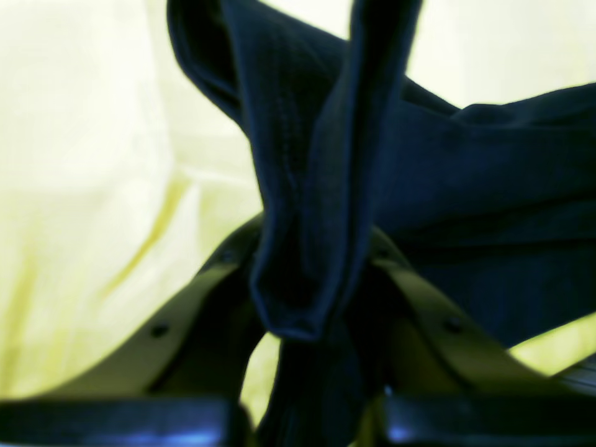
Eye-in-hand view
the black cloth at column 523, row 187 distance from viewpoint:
23.6 cm.
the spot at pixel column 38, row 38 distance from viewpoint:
18.1 cm.
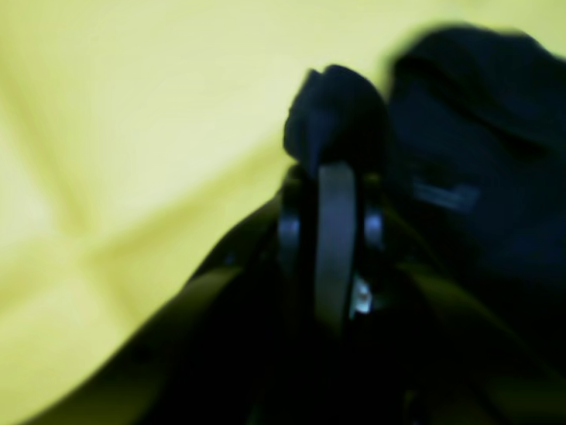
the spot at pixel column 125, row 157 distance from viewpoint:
17.5 cm.
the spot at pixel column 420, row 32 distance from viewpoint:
20.2 cm.
